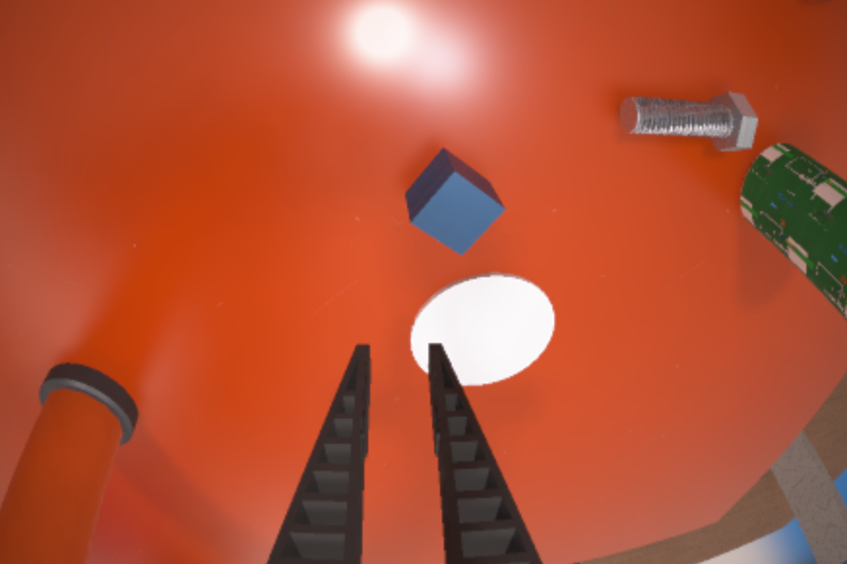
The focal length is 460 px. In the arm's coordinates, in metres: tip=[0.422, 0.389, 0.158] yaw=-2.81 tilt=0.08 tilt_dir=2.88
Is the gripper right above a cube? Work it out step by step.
Cube: pixel (452, 202)
Spot straight below the gripper: (384, 208)
Error right in the image: about 0.031 m
Error up in the image: about 0.019 m
Image right, in the arm's axes = (cos(yaw), sin(yaw)) = (cos(-2.81), sin(-2.81)) = (-0.946, -0.326)
Image up, in the arm's axes = (-sin(yaw), cos(yaw)) = (0.326, -0.946)
Move = error right * image right + error up * image up = 0.031 * (-0.946, -0.326) + 0.019 * (0.326, -0.946) = (-0.023, -0.028) m
Target = tip + move = (0.422, 0.389) + (-0.023, -0.028) = (0.399, 0.361) m
Distance to move = sqrt((-0.023)^2 + (-0.028)^2) = 0.036 m
Lined up (within 0.02 m)? 0.036 >= 0.02, so no
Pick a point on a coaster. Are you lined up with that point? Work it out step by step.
Coaster: pixel (485, 326)
Spot straight below the gripper: (384, 208)
Error right in the image: about 0.064 m
Error up in the image: about -0.085 m
Image right, in the arm's axes = (cos(yaw), sin(yaw)) = (cos(-2.81), sin(-2.81)) = (-0.946, -0.326)
Image up, in the arm's axes = (-sin(yaw), cos(yaw)) = (0.326, -0.946)
Move = error right * image right + error up * image up = 0.064 * (-0.946, -0.326) + (-0.085) * (0.326, -0.946) = (-0.088, 0.060) m
Target = tip + move = (0.422, 0.389) + (-0.088, 0.060) = (0.334, 0.449) m
Distance to move = sqrt((-0.088)^2 + 0.060^2) = 0.107 m
Lined up (within 0.02 m)? 0.107 >= 0.02, so no
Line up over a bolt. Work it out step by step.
Bolt: pixel (694, 119)
Spot straight below the gripper: (384, 208)
Error right in the image: about 0.161 m
Error up in the image: about 0.066 m
Image right, in the arm's axes = (cos(yaw), sin(yaw)) = (cos(-2.81), sin(-2.81)) = (-0.946, -0.326)
Image up, in the arm's axes = (-sin(yaw), cos(yaw)) = (0.326, -0.946)
Move = error right * image right + error up * image up = 0.161 * (-0.946, -0.326) + 0.066 * (0.326, -0.946) = (-0.131, -0.115) m
Target = tip + move = (0.422, 0.389) + (-0.131, -0.115) = (0.291, 0.274) m
Distance to move = sqrt((-0.131)^2 + (-0.115)^2) = 0.174 m
Already lined up (within 0.02 m)? 0.174 >= 0.02, so no
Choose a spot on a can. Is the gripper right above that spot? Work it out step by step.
Can: pixel (830, 233)
Spot straight below the gripper: (384, 208)
Error right in the image: about 0.235 m
Error up in the image: about 0.035 m (measured parallel to the ground, though from here the point appears below the landing spot)
Image right, in the arm's axes = (cos(yaw), sin(yaw)) = (cos(-2.81), sin(-2.81)) = (-0.946, -0.326)
Image up, in the arm's axes = (-sin(yaw), cos(yaw)) = (0.326, -0.946)
Move = error right * image right + error up * image up = 0.235 * (-0.946, -0.326) + 0.035 * (0.326, -0.946) = (-0.211, -0.110) m
Target = tip + move = (0.422, 0.389) + (-0.211, -0.110) = (0.211, 0.279) m
Distance to move = sqrt((-0.211)^2 + (-0.110)^2) = 0.238 m
Lined up (within 0.02 m)? 0.238 >= 0.02, so no
